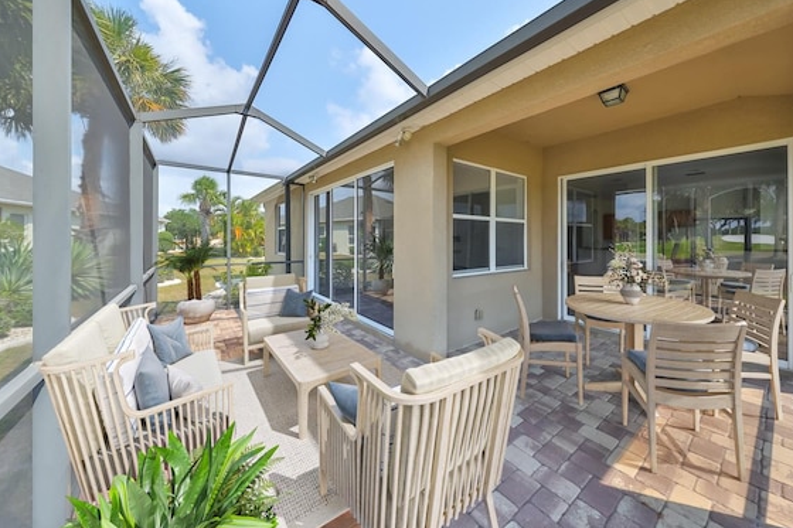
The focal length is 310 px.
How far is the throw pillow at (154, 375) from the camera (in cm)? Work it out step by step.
Opposite edges: (147, 347), (153, 407)
Real span ≈ 37.1 cm
Span in the image = √((153 - 147)² + (407 - 347)²) = 60 px
Distance = focal length × real span / span in the image = 310 × 37.1 / 60 = 191.7 cm
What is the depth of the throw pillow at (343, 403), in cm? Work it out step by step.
Opposite edges: (334, 381), (355, 424)
Real span ≈ 26.1 cm
Span in the image = √((355 - 334)² + (424 - 381)²) = 48 px
Distance = focal length × real span / span in the image = 310 × 26.1 / 48 = 168.6 cm
